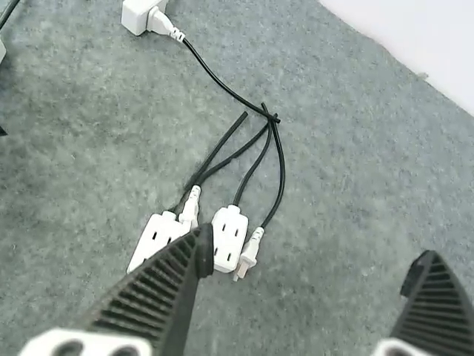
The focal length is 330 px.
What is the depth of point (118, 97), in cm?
30.3
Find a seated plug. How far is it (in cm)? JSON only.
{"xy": [164, 19], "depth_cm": 32.5}
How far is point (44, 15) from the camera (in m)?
0.30
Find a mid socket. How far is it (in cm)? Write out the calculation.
Pixel: (228, 236)
Edge pixels: (229, 205), (229, 272)
Size in pixels = 272 - 205 = 67 px
Real size ≈ 5.8 cm
Distance from the camera = focal length · real size / size in pixels = 330 · 5.8 / 67 = 28.6 cm
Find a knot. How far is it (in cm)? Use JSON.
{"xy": [270, 118], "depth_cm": 35.0}
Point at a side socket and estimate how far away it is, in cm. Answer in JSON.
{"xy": [157, 236], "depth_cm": 25.7}
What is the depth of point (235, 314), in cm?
27.3
